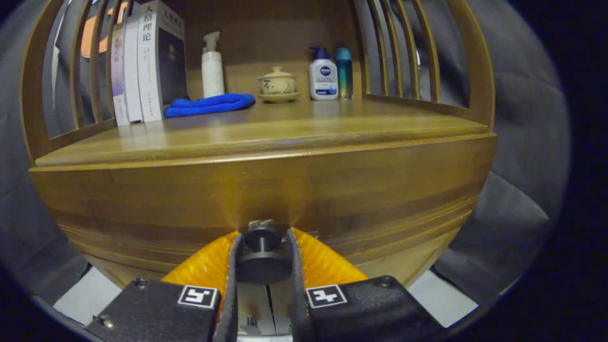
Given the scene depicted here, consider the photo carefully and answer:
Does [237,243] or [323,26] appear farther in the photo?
[323,26]

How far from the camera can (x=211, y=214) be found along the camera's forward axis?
0.130 meters

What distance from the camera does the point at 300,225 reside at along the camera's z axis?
0.149 m

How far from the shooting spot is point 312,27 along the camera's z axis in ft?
1.217

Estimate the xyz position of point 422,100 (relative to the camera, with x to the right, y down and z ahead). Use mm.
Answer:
(201, -123, 278)

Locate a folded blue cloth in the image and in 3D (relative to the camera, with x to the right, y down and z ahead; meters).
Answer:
(210,105), at (-0.146, -0.119, 0.285)

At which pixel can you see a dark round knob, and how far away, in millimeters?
(263, 238), 130 millimeters

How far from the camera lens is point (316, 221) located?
150 mm

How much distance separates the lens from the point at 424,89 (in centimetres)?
27.0

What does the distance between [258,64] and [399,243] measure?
457mm

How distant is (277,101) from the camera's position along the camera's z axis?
37.0cm

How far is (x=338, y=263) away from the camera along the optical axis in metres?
0.104

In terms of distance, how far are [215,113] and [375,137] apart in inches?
9.52

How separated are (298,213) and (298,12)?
19.80 inches

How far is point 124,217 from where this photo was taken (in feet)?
0.387

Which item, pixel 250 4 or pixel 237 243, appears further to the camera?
pixel 250 4

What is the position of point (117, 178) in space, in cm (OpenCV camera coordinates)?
(-13.3, 1.0, 10.3)

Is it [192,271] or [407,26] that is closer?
[192,271]

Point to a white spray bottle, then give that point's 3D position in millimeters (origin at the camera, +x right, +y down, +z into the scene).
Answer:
[212,67], at (-175, -236, 331)

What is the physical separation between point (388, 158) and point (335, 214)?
0.059 metres

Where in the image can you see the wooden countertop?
(301, 133)

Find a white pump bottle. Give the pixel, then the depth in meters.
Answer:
(323, 75), 0.395 meters

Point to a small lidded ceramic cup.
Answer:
(277,84)
